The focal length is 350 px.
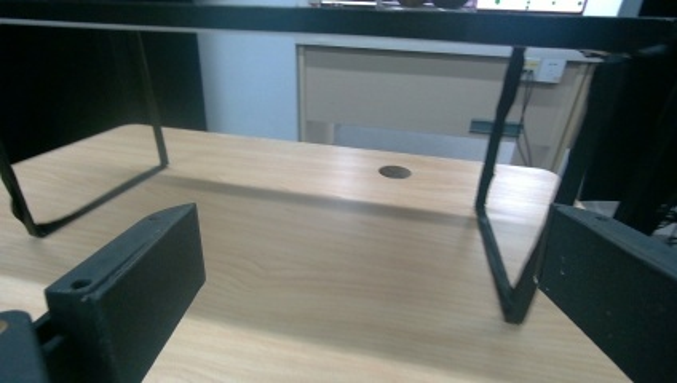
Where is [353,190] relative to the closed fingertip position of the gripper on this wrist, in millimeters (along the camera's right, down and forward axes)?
(13, -7, 363)

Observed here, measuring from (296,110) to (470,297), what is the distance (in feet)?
5.008

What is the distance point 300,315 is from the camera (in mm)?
275

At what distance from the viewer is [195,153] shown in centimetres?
57.5

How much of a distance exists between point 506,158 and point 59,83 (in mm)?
1883

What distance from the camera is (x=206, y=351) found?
0.242 meters

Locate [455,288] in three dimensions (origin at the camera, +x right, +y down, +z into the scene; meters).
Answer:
(0.105, 0.086, 0.308)

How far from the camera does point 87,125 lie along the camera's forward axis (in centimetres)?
148.5

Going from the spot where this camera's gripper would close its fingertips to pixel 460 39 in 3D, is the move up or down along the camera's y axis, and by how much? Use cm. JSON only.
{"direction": "up", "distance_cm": 9.0}

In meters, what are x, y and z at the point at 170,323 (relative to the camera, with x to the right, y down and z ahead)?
(-0.037, 0.029, 0.076)

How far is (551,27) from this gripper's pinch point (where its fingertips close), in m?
0.153

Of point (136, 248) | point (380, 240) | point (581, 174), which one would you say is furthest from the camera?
point (380, 240)

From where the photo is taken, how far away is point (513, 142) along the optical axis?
151.2 cm

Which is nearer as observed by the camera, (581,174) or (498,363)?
(581,174)

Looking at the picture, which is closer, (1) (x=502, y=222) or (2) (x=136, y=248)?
(2) (x=136, y=248)

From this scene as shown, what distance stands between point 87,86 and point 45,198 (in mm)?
1321

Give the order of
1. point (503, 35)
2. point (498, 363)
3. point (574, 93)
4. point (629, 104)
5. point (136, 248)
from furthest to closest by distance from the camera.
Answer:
point (574, 93) > point (629, 104) > point (498, 363) > point (503, 35) > point (136, 248)

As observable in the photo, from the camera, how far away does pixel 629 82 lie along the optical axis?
1147 mm

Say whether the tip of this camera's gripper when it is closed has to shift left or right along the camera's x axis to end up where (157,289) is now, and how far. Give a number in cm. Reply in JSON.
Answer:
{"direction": "left", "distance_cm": 4.6}

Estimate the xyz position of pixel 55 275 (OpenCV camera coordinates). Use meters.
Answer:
(-0.252, 0.075, 0.307)

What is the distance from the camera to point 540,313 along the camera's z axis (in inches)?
11.20

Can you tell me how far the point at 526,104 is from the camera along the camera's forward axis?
4.721 ft

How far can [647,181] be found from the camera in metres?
1.170

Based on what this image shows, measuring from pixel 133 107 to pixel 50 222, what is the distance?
143.4 centimetres

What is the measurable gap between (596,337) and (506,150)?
1.626m

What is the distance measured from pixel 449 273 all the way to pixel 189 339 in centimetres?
22.8

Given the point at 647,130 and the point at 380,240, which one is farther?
the point at 647,130
